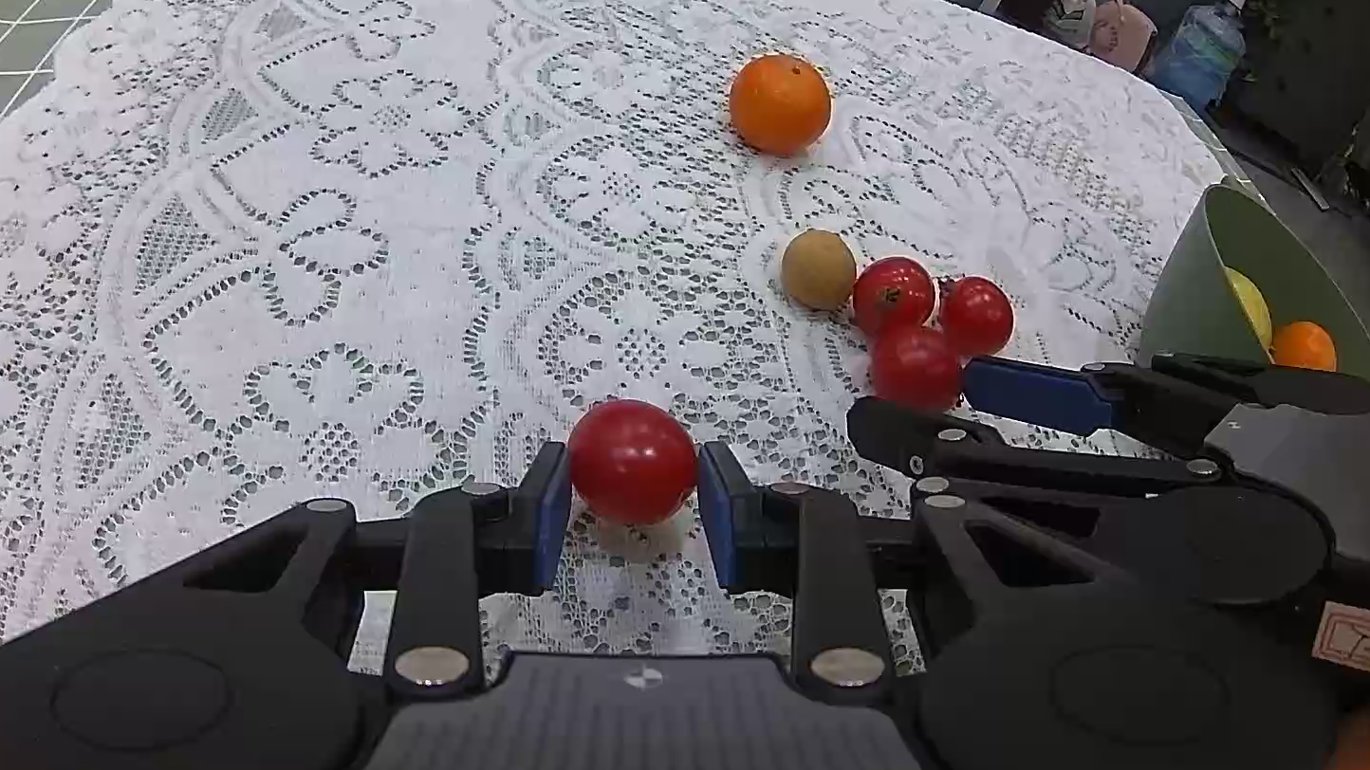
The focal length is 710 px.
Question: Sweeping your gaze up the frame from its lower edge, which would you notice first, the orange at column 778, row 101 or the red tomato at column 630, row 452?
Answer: the red tomato

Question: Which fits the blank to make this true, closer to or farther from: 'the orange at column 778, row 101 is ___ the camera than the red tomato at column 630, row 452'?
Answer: farther from

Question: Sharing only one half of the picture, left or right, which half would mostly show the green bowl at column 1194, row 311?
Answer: right

